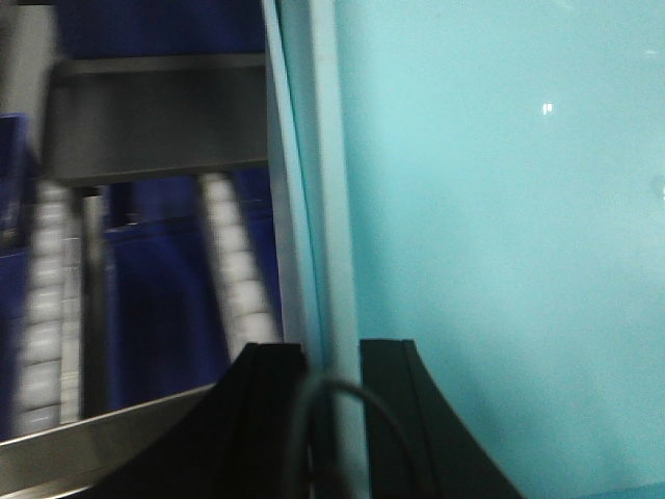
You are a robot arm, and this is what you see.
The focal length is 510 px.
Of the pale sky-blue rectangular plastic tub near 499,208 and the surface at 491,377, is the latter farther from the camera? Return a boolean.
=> False
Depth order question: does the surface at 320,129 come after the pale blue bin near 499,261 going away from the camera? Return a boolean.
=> False
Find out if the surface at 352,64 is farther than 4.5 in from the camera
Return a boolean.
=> True
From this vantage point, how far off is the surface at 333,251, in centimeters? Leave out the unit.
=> 10.4
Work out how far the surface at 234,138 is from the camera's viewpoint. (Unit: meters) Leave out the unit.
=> 0.565
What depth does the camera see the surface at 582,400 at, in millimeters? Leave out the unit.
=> 181
